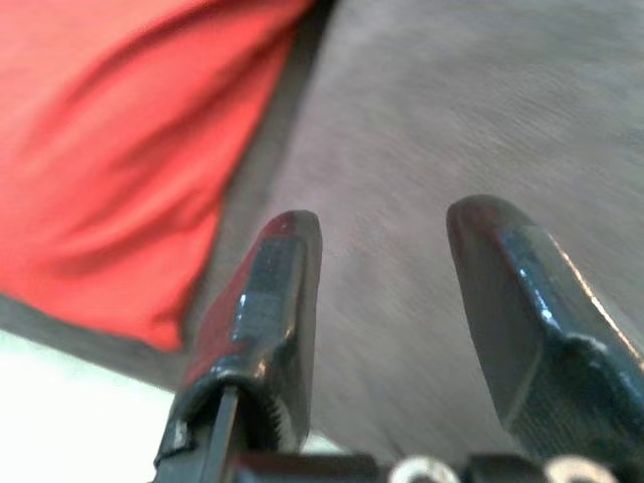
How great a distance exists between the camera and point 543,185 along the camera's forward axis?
0.168 metres

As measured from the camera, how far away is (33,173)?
0.242m

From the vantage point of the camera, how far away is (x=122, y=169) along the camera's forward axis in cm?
26.7

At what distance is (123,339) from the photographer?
0.297 metres

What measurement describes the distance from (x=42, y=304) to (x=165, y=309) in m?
0.072

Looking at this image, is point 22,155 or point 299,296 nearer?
point 299,296

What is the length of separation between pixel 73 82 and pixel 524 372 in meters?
0.301

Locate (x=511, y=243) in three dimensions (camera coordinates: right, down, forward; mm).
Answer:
(32, 1, 69)

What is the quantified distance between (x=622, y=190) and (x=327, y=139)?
14.5cm

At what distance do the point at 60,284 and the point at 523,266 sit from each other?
0.269 metres

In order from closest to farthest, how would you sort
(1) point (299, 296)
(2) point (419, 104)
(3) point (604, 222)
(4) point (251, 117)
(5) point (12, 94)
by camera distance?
(1) point (299, 296) < (3) point (604, 222) < (2) point (419, 104) < (5) point (12, 94) < (4) point (251, 117)

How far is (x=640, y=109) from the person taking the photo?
0.186 meters

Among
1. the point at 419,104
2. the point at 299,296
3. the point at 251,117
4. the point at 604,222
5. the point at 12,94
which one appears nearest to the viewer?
the point at 299,296

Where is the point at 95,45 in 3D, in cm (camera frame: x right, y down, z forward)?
(-15.2, -12.7, 26.8)

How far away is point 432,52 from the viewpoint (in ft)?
0.769

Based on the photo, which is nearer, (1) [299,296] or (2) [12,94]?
(1) [299,296]

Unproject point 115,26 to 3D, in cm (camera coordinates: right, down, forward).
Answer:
(-14.2, -14.4, 27.4)

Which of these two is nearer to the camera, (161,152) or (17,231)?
(17,231)

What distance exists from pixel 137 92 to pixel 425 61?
0.622 ft

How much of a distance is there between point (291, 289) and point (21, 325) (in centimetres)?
35.7

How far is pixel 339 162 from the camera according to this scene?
0.218 meters

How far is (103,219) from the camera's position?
260 millimetres

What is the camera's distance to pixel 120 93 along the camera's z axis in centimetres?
26.8
